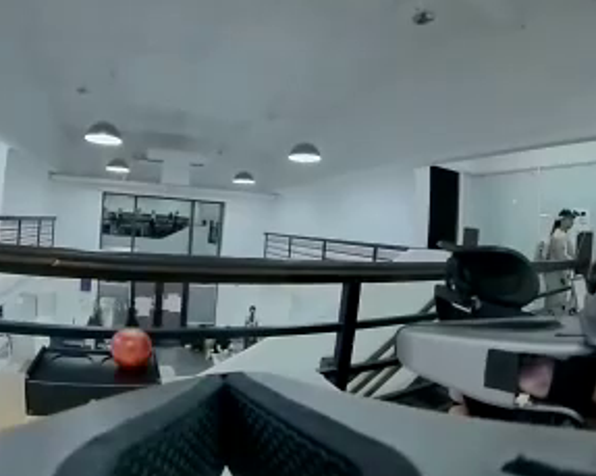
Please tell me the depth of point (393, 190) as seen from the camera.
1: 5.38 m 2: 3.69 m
1

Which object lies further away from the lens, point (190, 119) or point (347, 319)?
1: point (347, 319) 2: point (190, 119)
2

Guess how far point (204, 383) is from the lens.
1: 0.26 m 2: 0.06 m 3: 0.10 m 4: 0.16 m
3

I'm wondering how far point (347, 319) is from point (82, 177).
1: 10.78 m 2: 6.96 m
2

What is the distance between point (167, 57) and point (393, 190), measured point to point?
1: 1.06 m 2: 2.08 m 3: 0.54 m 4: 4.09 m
4

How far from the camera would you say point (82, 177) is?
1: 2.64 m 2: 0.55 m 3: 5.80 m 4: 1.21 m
3

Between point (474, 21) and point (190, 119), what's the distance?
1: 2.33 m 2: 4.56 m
2

